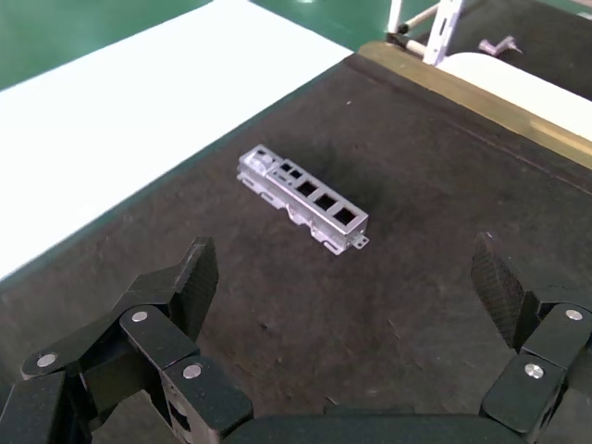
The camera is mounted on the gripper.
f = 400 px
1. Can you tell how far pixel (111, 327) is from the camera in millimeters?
Around 108 mm
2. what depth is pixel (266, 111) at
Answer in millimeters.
Around 417 mm
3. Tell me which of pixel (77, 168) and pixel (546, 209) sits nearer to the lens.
Pixel (546, 209)
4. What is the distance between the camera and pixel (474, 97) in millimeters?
Around 411 mm
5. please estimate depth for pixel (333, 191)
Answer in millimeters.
Around 358 mm
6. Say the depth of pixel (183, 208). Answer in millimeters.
Around 350 mm
